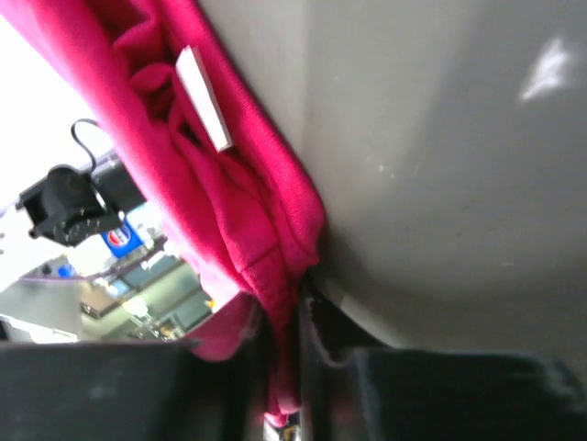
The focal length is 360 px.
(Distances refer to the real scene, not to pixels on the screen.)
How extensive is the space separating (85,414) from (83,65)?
0.347 ft

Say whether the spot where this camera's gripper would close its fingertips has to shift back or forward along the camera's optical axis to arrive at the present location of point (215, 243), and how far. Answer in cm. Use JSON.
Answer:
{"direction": "back", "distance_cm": 3.7}

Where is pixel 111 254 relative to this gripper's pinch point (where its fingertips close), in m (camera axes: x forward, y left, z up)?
(0.618, 0.387, -0.045)

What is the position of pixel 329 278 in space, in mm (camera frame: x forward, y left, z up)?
(127, -13, -20)

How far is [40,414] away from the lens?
0.03 metres

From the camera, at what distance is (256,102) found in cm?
10.8

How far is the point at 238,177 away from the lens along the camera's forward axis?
0.12 meters

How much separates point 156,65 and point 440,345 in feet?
0.38

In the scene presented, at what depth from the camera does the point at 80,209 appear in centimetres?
42.9

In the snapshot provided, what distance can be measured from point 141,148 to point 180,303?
15.627 ft

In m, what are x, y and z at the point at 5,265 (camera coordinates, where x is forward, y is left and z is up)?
(0.424, 0.343, -0.049)

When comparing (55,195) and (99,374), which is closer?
(99,374)

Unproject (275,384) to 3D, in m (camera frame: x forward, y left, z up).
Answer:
(0.114, 0.006, -0.051)

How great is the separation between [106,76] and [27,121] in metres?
0.69

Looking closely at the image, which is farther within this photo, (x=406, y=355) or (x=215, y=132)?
(x=215, y=132)

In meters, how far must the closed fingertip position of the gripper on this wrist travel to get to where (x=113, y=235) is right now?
0.71

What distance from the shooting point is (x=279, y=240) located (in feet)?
0.38

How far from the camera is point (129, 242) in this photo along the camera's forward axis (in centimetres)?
77.9

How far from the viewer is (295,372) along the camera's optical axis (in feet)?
0.38

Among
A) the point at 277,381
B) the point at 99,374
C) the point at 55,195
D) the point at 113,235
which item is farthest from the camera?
the point at 113,235

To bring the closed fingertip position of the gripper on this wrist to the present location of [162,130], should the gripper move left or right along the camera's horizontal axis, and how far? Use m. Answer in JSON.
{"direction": "left", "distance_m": 0.038}

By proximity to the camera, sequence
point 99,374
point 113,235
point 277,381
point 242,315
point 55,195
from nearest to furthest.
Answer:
point 99,374 → point 242,315 → point 277,381 → point 55,195 → point 113,235

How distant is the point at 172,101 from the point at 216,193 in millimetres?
35

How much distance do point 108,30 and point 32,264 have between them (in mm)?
441

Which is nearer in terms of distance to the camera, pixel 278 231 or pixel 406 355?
pixel 406 355

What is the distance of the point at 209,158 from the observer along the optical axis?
11.7cm

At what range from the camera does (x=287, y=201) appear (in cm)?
10.8
